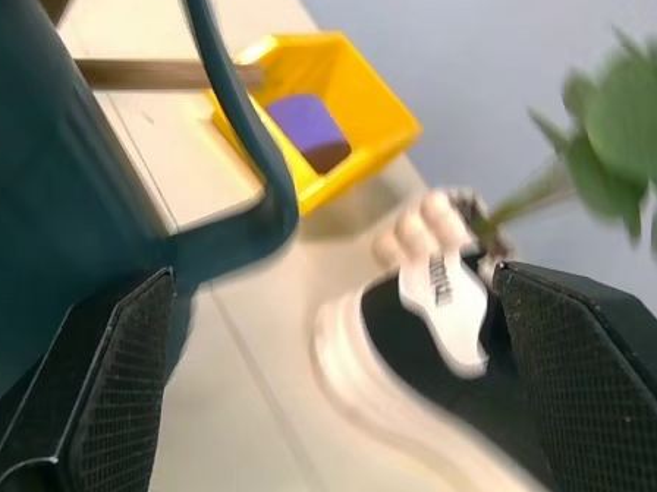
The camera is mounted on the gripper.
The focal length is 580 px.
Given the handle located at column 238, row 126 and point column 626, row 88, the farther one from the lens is point column 626, row 88.
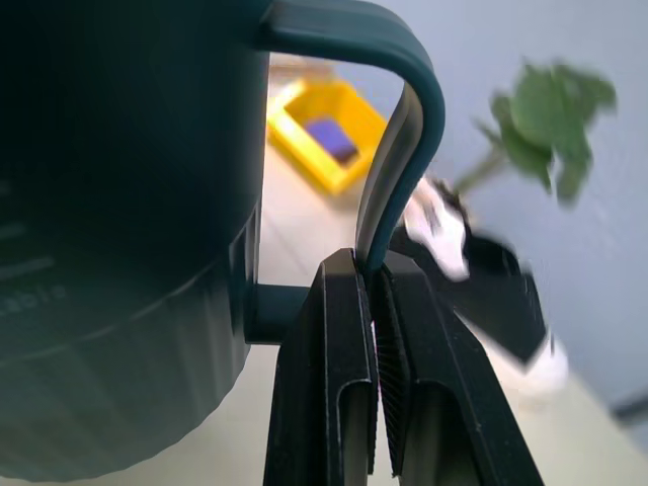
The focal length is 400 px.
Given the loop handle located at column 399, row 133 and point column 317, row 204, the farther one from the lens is point column 317, row 204.
